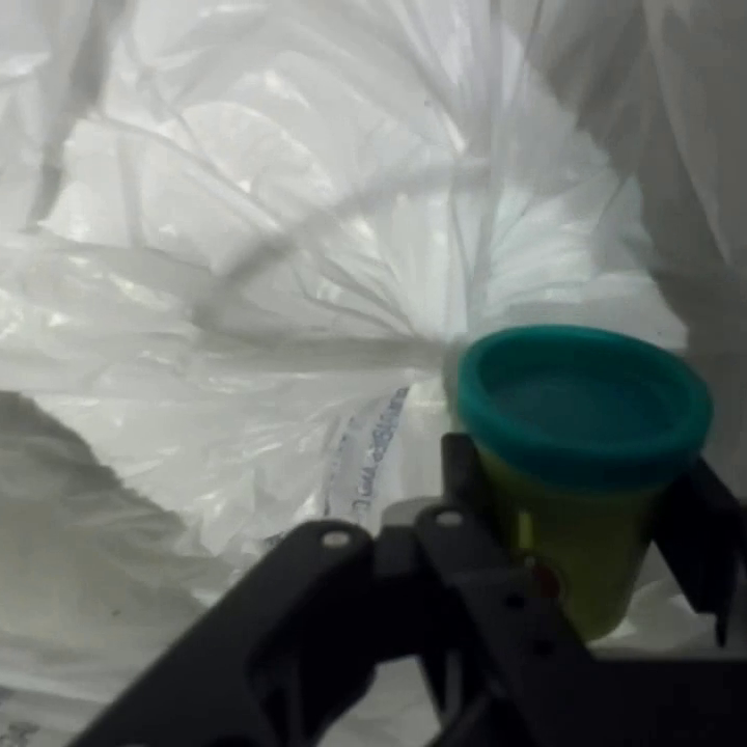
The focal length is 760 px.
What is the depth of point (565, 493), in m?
0.138
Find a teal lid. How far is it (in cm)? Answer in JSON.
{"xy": [584, 404], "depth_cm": 15.6}
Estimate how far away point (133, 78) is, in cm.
16.9
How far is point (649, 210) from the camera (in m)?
0.173
